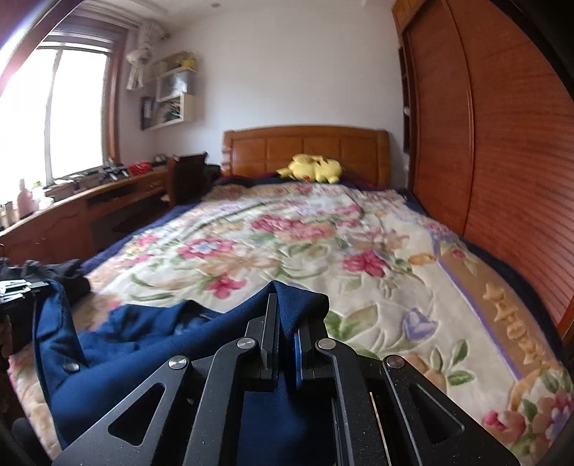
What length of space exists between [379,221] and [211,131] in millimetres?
1786

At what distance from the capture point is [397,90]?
1.40 meters

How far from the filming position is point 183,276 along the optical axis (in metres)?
0.55

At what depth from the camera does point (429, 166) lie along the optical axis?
3.316 ft

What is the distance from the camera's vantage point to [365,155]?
162.7cm

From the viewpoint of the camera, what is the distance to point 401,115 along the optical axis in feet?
4.89

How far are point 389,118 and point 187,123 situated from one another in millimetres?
1922

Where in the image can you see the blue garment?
[151,344]

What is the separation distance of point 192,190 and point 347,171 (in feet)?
4.02

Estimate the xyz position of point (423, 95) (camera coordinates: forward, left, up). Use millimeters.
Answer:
(916, -859, 917)

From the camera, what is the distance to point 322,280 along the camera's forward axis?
0.53 m

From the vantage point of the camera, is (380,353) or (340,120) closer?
(380,353)

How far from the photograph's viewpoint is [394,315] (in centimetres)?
38.7

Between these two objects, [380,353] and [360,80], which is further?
[360,80]

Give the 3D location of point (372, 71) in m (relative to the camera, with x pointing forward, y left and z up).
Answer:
(1.374, -0.782, 1.528)

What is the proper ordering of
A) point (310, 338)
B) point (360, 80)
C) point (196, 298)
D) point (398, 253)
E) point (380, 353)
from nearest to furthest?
point (310, 338), point (380, 353), point (196, 298), point (398, 253), point (360, 80)

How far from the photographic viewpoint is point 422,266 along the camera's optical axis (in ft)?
1.68

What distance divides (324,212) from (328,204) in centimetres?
19.2
